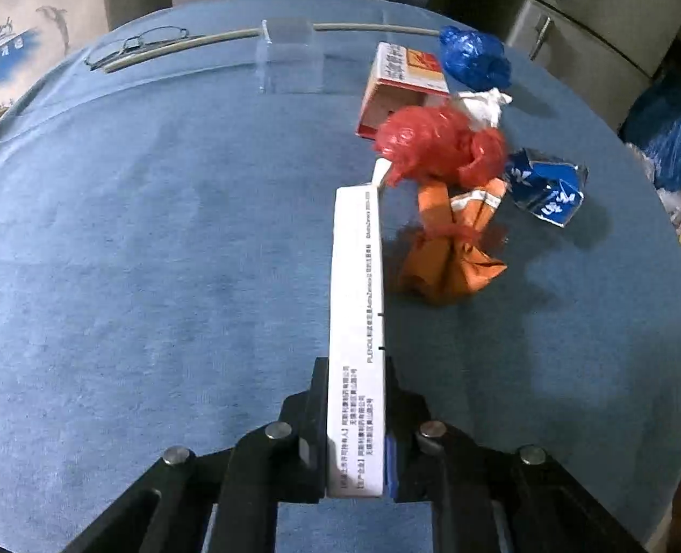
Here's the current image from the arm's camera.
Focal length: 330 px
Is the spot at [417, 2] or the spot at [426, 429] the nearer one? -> the spot at [426, 429]
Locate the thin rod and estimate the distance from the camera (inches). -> [177, 44], 10 in
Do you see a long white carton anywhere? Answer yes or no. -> yes
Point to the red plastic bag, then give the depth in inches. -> [434, 143], 6 in
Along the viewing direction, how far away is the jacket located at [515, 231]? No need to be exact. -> I can't find the jacket in this picture.
